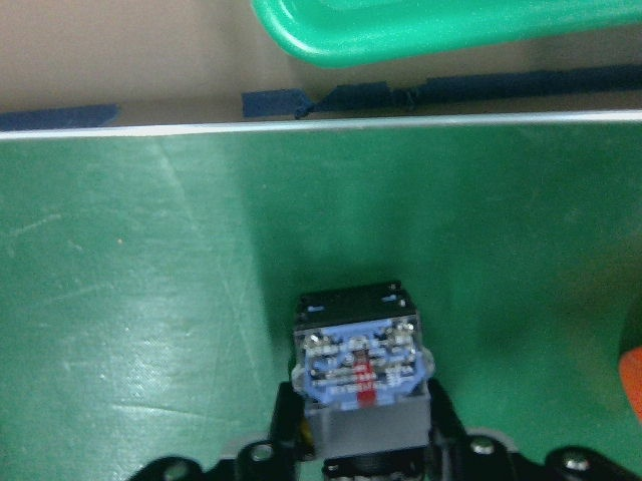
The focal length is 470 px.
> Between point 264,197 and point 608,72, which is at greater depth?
Point 608,72
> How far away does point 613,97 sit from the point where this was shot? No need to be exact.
0.19m
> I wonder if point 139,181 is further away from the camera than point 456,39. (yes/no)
No
